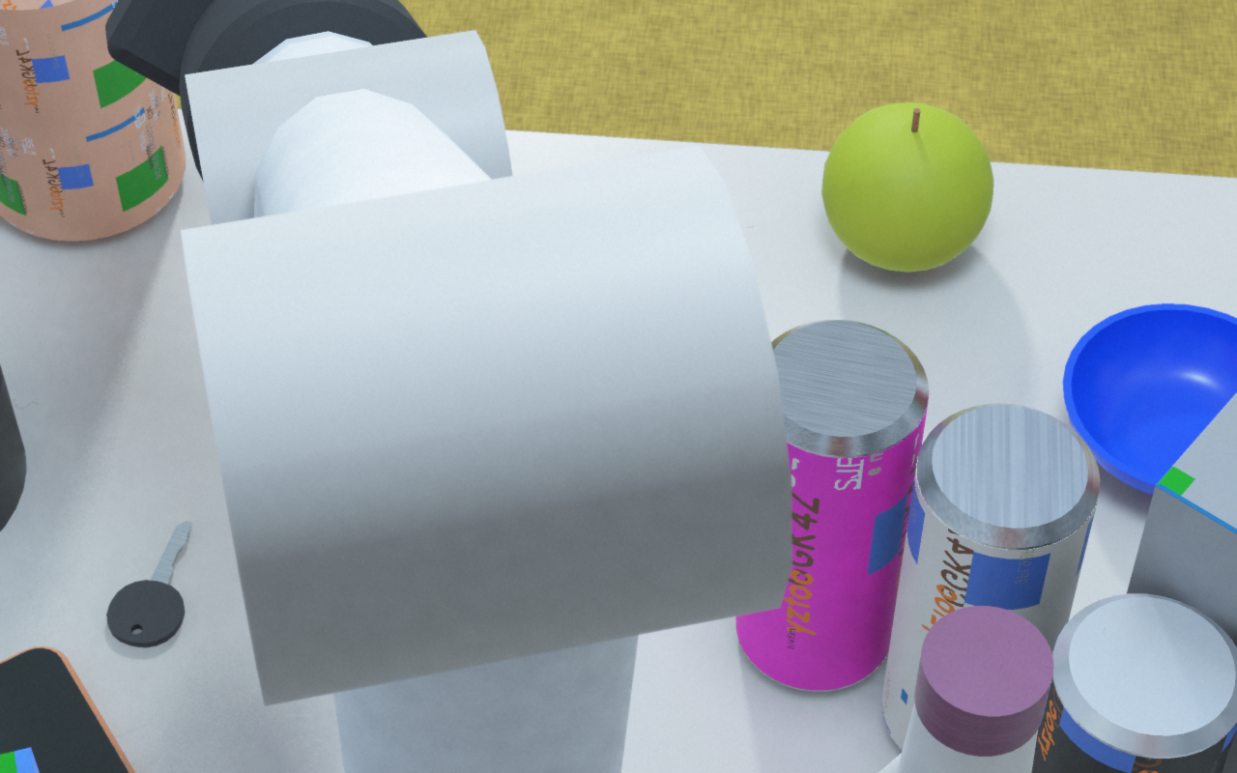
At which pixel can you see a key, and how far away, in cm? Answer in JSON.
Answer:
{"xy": [151, 601], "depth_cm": 86.4}

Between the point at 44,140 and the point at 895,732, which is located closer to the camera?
the point at 895,732

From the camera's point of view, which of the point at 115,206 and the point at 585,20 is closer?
the point at 115,206

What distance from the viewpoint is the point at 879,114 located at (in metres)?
0.94

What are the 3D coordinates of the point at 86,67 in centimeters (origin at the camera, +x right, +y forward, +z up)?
(-18.9, 90.3, 11.3)

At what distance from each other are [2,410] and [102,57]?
5.25 inches

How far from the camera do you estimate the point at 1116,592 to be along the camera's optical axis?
870 mm

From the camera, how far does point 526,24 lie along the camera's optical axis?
210.5cm

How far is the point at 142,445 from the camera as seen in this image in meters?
0.91

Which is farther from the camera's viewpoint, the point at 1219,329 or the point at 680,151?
the point at 1219,329

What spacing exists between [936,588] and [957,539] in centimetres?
2.8

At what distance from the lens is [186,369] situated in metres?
0.93

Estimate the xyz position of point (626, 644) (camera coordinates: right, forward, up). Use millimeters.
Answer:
(1, 391, -40)

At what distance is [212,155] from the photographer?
58.5 centimetres

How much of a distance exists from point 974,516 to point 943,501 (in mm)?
10

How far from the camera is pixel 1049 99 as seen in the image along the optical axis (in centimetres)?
204.9

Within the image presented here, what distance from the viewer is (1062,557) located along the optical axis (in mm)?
733

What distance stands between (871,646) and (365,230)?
523 millimetres
